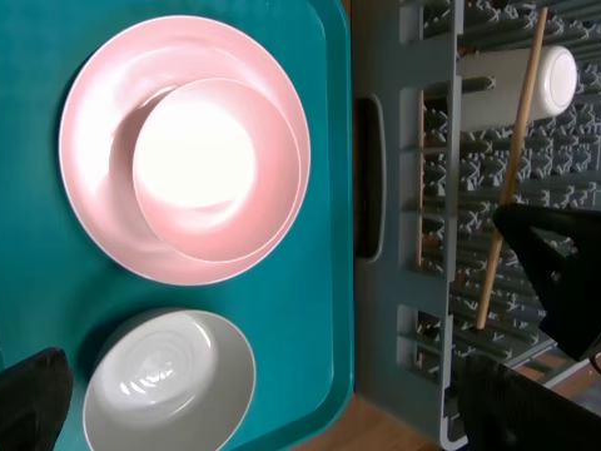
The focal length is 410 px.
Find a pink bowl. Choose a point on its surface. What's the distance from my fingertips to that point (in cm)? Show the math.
Where the fingertips would meet: pixel (262, 370), depth ≈ 9.5 cm
Pink bowl: pixel (217, 174), depth ≈ 31.1 cm
Forward = object depth - fingertip depth = 31.1 - 9.5 = 21.6 cm
Right of the fingertips ≈ -3.7 cm
Down from the fingertips ≈ -7.3 cm
Straight-line distance = √(forward² + right² + down²) = √(21.6² + (-3.7)² + (-7.3)²) = 23.1 cm
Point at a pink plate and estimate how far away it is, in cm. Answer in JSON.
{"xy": [174, 50], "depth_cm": 28.0}
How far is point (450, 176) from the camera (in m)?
0.313
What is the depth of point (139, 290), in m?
0.299
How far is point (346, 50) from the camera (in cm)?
35.0
